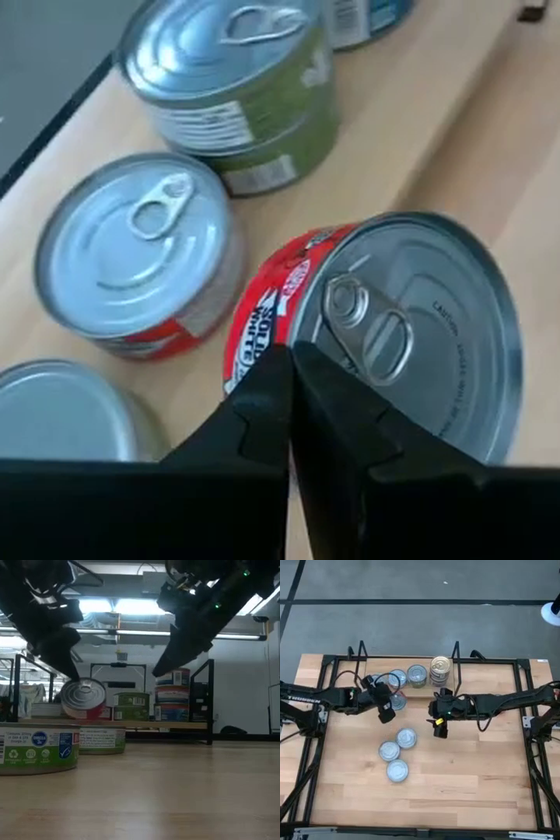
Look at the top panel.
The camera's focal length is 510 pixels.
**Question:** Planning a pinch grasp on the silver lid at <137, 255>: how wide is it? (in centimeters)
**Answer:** Roughly 8 cm

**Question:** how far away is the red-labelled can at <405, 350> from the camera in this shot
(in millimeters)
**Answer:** Roughly 131 mm

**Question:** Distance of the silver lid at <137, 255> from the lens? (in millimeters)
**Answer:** Roughly 197 mm

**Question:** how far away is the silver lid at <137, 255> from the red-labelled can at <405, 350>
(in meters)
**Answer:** Roughly 0.11 m

